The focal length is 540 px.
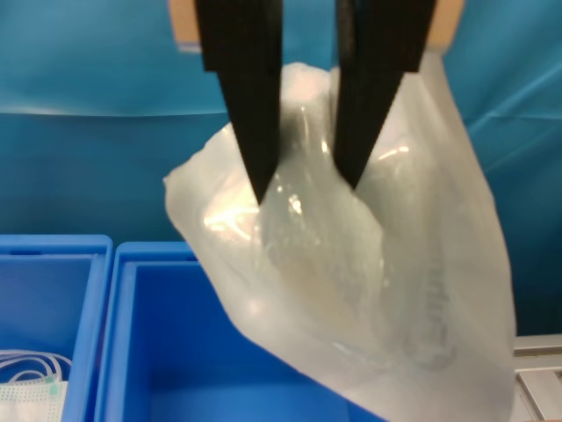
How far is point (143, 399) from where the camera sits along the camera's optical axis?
1.010ft

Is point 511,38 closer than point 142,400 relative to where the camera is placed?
No

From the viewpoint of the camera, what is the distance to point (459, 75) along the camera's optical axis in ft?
1.346

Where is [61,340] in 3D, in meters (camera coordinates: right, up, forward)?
(-0.138, -0.081, 0.340)

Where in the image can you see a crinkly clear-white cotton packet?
(369, 291)

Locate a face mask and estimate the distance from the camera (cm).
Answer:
(32, 391), 33.9 cm

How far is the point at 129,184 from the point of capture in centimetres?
44.7

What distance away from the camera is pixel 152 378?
0.356 meters

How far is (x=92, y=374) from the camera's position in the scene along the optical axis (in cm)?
23.9

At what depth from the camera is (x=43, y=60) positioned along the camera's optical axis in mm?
362

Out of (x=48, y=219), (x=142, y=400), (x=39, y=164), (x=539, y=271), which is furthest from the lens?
(x=539, y=271)

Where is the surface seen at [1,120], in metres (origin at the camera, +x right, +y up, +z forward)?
(-0.201, 0.064, 0.391)

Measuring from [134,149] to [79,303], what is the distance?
149 millimetres

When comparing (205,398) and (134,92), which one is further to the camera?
(134,92)

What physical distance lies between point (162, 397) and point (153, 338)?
49 millimetres

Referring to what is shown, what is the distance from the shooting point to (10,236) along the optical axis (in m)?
0.275

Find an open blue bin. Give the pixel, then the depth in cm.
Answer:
(176, 351), 34.9 cm

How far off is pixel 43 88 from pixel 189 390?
0.228 meters

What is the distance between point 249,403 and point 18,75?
268 millimetres

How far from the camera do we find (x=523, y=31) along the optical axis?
391 mm
